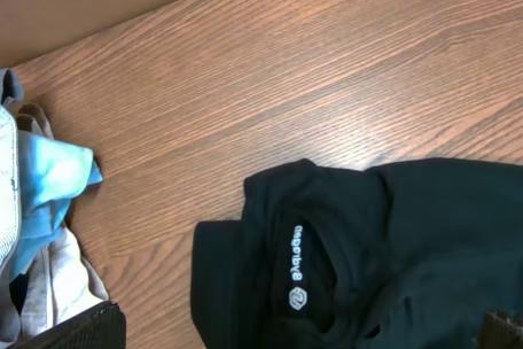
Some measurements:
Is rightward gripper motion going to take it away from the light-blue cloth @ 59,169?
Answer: yes
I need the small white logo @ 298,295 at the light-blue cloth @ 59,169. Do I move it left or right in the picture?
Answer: left
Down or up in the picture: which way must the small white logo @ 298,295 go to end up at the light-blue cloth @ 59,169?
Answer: up
